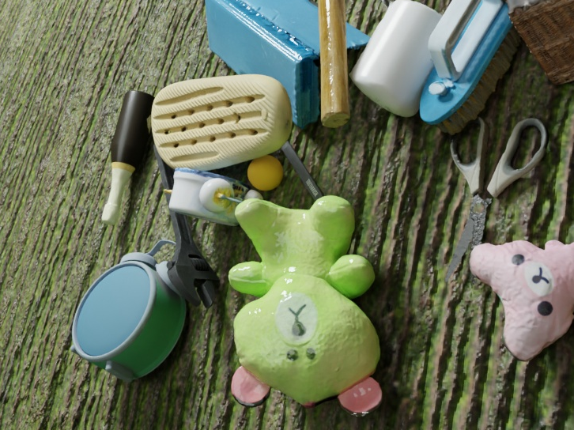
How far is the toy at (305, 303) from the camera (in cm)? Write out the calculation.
Edge pixels: (315, 200), (315, 404)
True size across the view ≈ 19.1 cm
Size in the image = 404 - 200 = 204 px
Focal length ≈ 730 px
Depth = focal length * true size / size in the image = 730 * 19.1 / 204 = 68.3 cm
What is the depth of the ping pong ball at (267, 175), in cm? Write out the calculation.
Edge pixels: (266, 155), (266, 191)
True size across the view ≈ 4.1 cm
Size in the image = 191 - 155 = 36 px
Depth = focal length * true size / size in the image = 730 * 4.1 / 36 = 83.1 cm
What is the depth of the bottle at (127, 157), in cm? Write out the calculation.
Edge pixels: (142, 91), (109, 225)
True size across the view ≈ 18.6 cm
Size in the image = sqrt((142 - 109)^2 + (225 - 91)^2) = 138 px
Depth = focal length * true size / size in the image = 730 * 18.6 / 138 = 98.4 cm
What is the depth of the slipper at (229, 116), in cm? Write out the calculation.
Edge pixels: (150, 130), (291, 114)
True size across the view ≈ 16.6 cm
Size in the image = sqrt((291 - 150)^2 + (130 - 114)^2) = 142 px
Depth = focal length * true size / size in the image = 730 * 16.6 / 142 = 85.3 cm
